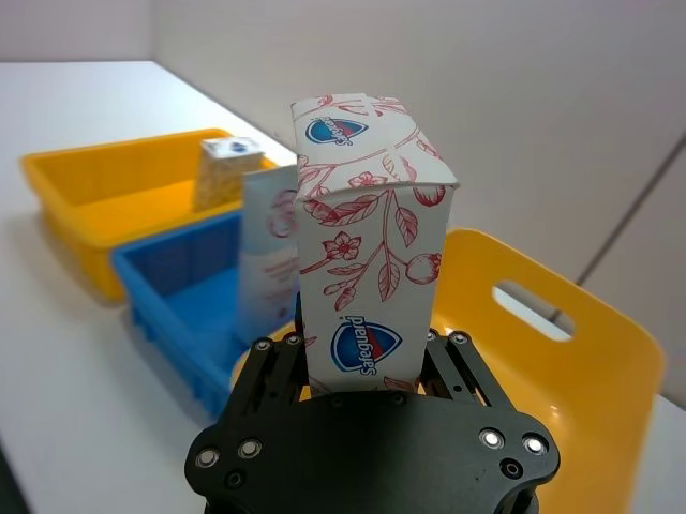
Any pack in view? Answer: Yep.
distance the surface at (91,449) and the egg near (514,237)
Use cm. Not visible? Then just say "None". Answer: None
